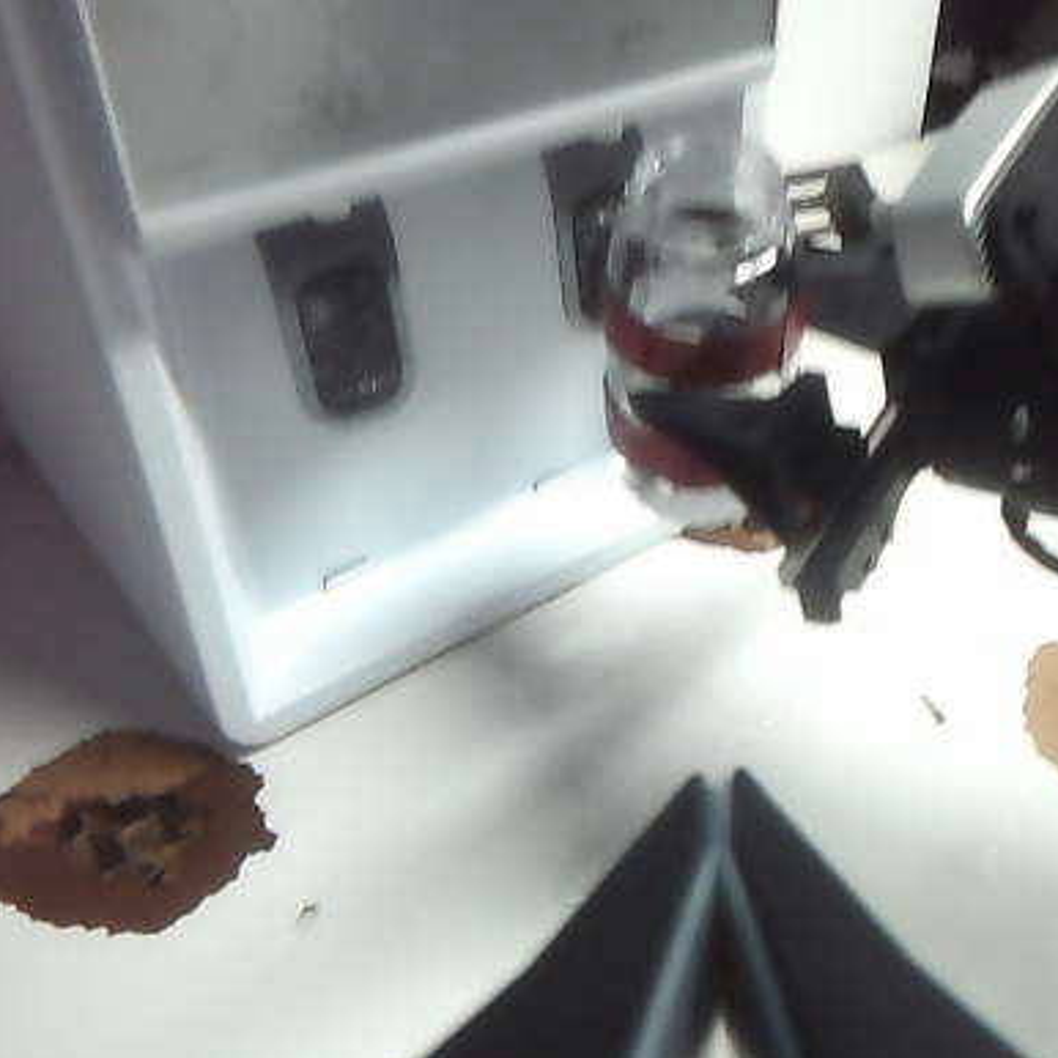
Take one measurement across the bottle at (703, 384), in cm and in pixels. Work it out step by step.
Physical span ≈ 12.3 cm
Opposite edges: (703, 138), (703, 527)
Apparent span = 527 - 138 = 389 px
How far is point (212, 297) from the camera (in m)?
0.397
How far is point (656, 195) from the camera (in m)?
0.359
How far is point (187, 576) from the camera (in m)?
0.428
